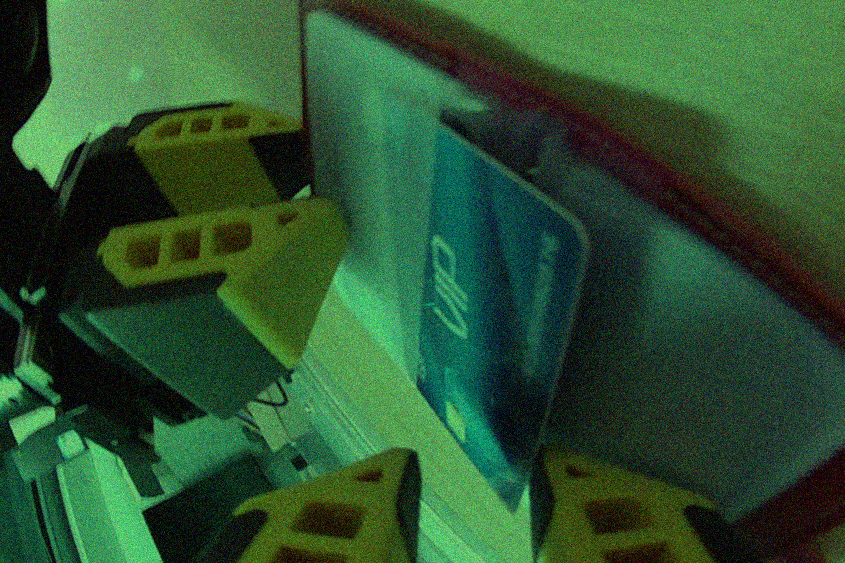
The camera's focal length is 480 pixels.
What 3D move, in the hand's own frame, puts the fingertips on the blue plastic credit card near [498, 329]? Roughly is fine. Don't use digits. Right by zero centimetres / up by three centimetres / forward by zero centimetres
